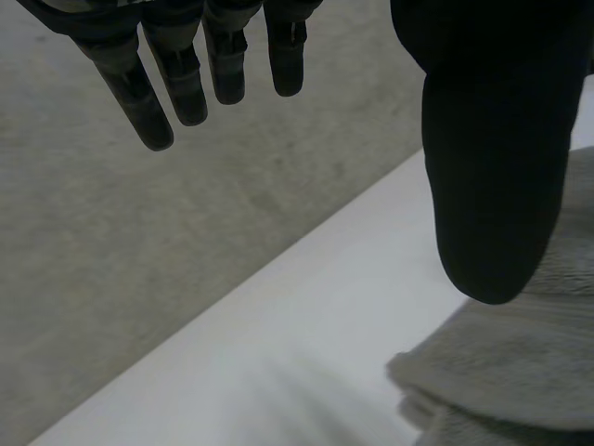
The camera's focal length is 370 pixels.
true distance point (59, 347) to point (167, 330) (inches) = 6.2
true distance point (39, 45) to point (309, 137) (inches) = 18.0
true distance point (88, 374) to point (54, 136) (inches) = 14.7
camera range to point (39, 45) (inches) = 20.9
point (54, 136) distance from viewpoint (inches) = 21.3
point (315, 233) depth beyond point (59, 347) (inches) = 6.0
point (167, 330) z-depth (inches) = 24.5
